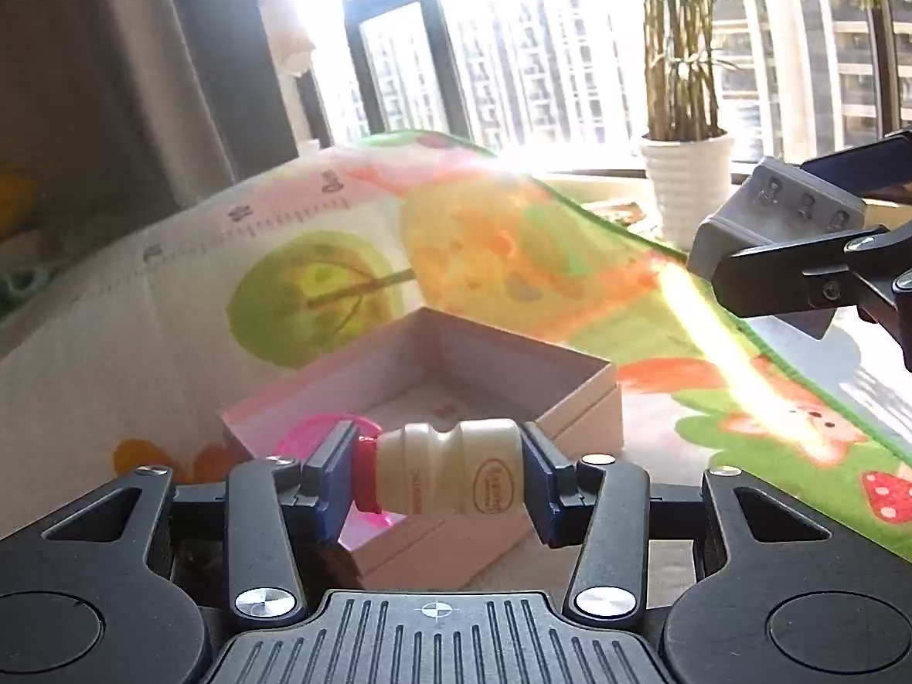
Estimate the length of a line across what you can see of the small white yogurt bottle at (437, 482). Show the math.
Physical size ≈ 1.9 cm
Edge pixels: (436, 430), (438, 514)
Apparent size = √((438 - 436)² + (514 - 430)²) = 84 px
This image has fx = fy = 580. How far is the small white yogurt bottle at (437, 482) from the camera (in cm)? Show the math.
Distance = focal length × physical size / apparent size = 580 × 1.9 / 84 = 13.1 cm
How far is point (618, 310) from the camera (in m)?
0.591
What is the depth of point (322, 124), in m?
3.761
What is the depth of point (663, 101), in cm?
159.9
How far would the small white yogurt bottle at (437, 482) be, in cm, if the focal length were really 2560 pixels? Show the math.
Distance = focal length × physical size / apparent size = 2560 × 1.9 / 84 = 57.9 cm
